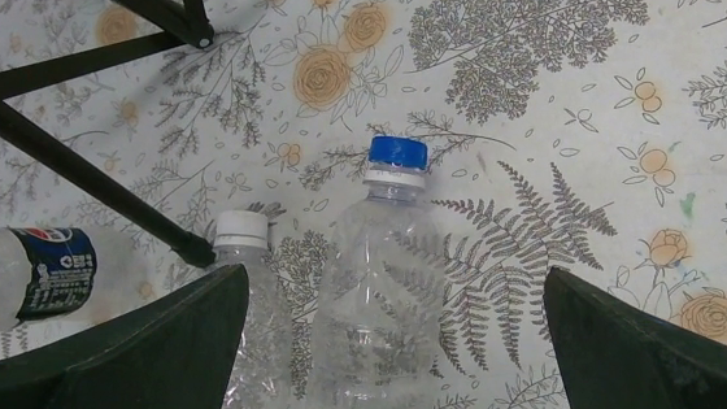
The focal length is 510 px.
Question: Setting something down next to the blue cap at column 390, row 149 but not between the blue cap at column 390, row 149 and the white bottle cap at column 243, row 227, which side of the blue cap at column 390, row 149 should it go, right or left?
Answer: Right

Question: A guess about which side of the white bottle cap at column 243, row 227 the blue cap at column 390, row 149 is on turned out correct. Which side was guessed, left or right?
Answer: Right

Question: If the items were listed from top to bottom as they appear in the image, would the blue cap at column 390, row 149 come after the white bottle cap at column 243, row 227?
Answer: No

